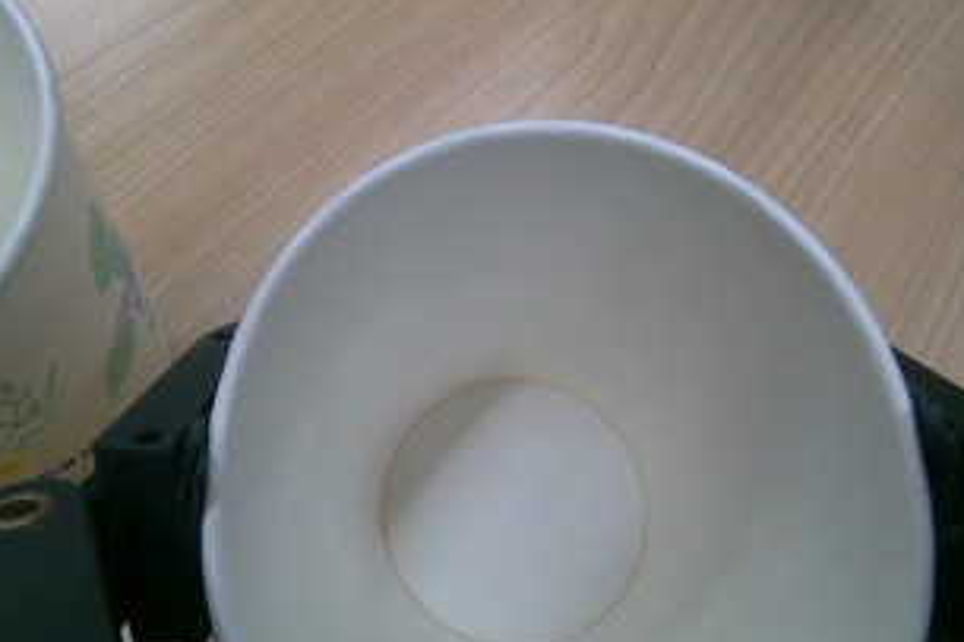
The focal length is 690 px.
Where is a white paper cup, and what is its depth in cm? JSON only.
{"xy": [567, 444], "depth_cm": 13.5}
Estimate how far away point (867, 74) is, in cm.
19.7
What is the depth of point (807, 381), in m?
0.080
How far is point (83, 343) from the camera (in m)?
0.096
